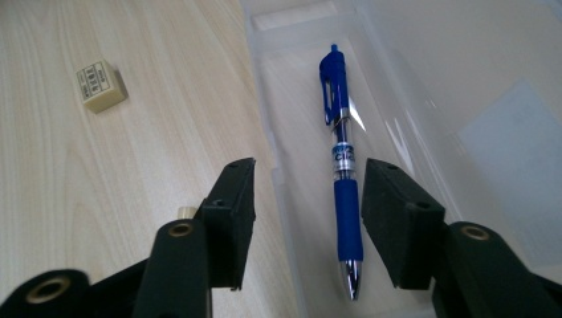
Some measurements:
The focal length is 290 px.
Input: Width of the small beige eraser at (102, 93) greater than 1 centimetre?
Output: Yes.
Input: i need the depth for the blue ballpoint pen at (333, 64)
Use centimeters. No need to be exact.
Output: 18 centimetres.
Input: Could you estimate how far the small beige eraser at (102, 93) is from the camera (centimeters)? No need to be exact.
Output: 18 centimetres.
